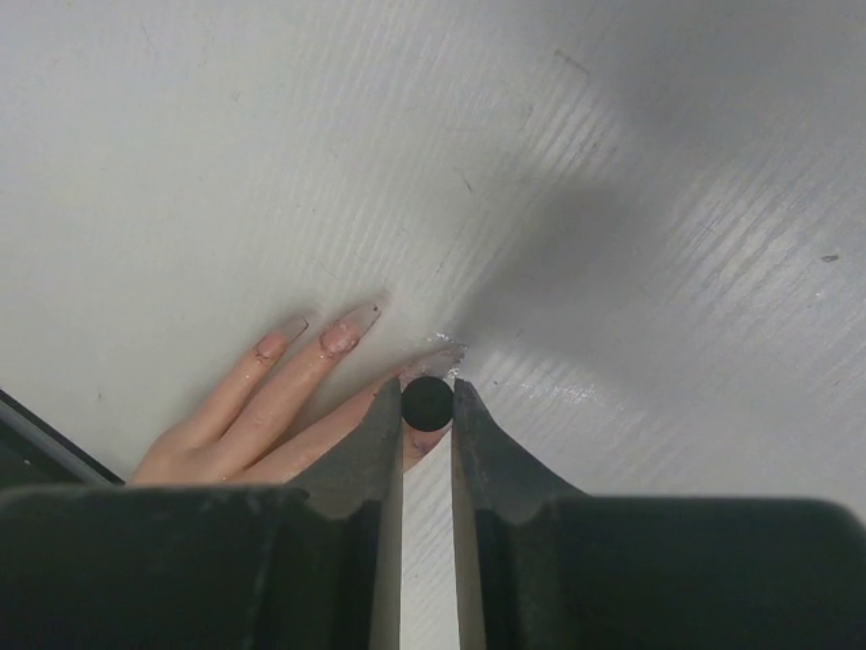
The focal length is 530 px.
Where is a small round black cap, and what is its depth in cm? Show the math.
Position in the image: (428, 398)
Edge pixels: (427, 377), (427, 431)
Size in the image = 431 − 377 = 54 px
Physical size ≈ 1.5 cm
Distance = focal length × physical size / size in the image = 530 × 1.5 / 54 = 14.7 cm
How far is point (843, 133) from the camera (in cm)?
12.6
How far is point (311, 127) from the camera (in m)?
0.17
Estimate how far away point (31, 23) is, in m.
0.19
